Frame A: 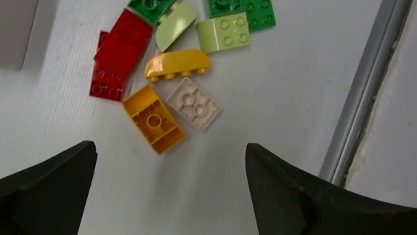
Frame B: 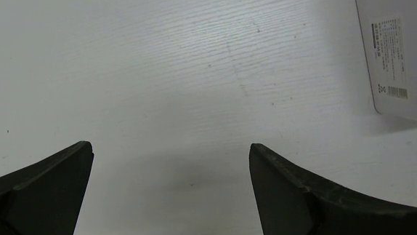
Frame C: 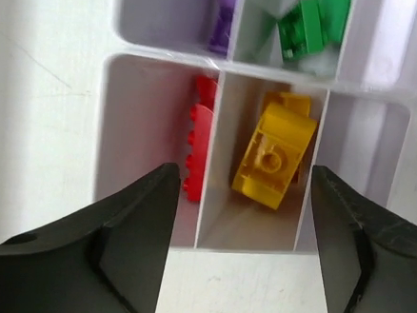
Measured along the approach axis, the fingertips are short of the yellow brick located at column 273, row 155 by 5.1cm.
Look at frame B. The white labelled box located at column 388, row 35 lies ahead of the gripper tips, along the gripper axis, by 11.5cm.
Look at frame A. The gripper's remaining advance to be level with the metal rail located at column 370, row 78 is 14.9cm.
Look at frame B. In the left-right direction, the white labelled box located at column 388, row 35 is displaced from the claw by 17.3cm right.
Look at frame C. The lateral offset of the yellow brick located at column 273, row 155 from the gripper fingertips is 1.5cm right.
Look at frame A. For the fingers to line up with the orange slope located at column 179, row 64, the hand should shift 0.4cm right.
